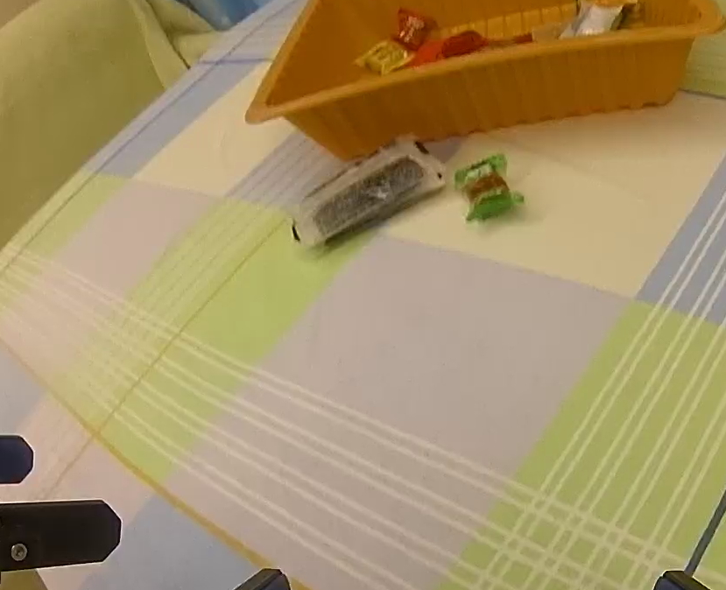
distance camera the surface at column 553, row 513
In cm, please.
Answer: 21.3 cm.
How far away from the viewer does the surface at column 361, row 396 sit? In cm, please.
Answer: 28.5 cm.
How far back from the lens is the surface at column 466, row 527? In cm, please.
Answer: 22.4 cm.
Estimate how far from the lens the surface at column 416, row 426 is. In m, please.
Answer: 0.263 m.
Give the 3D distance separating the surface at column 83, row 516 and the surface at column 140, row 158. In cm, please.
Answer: 45.7 cm.
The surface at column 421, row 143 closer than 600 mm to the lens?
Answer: Yes.
